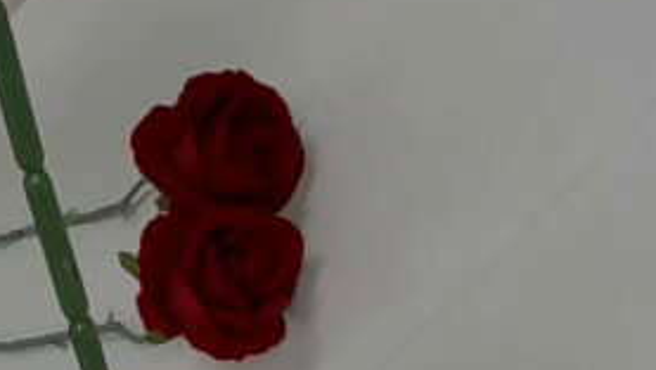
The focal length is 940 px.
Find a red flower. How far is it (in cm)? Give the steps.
Position in the image: (230, 134)
Endpoints: (137, 131), (302, 146)
Size in pixels = √((302 − 137)² + (146 − 131)²) = 166 px
Actual size ≈ 9.3 cm
Distance = focal length × actual size ÷ size in pixels = 940 × 9.3 ÷ 166 = 52.7 cm
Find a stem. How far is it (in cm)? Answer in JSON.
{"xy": [119, 207], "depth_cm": 61.8}
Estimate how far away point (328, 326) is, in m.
0.493
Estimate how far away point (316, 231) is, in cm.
51.5
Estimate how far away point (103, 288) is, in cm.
60.7
